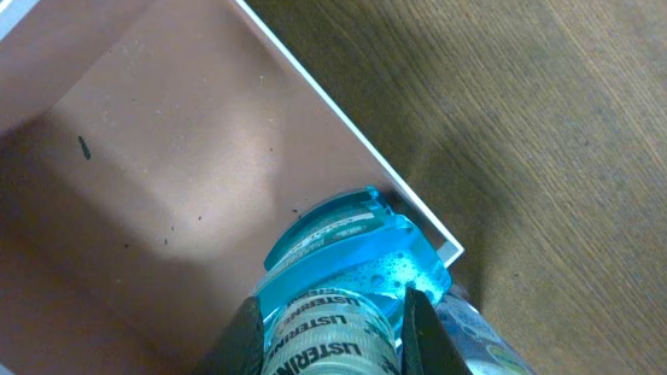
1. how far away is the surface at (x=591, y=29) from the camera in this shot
Approximately 25.4 centimetres
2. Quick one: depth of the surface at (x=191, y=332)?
Approximately 26.0 centimetres
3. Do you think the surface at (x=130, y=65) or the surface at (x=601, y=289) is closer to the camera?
The surface at (x=130, y=65)
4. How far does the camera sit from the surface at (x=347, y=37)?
Approximately 23.5 centimetres
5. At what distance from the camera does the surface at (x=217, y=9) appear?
Approximately 22.0 centimetres
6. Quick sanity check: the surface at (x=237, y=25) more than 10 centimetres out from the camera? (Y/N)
Y
